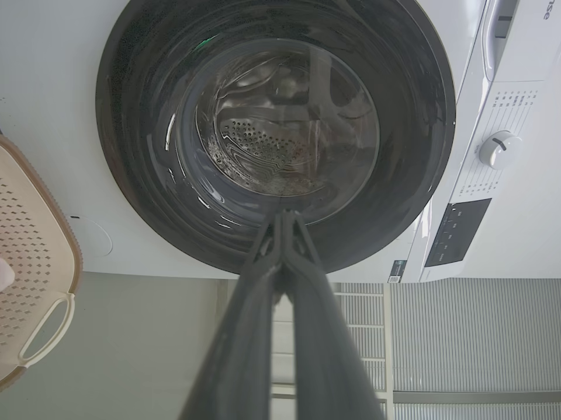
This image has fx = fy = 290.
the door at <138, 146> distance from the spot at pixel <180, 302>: 0.992m
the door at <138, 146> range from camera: 0.425m
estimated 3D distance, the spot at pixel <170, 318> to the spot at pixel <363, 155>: 1.060m
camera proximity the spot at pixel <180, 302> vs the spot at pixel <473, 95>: The spot at pixel <473, 95>
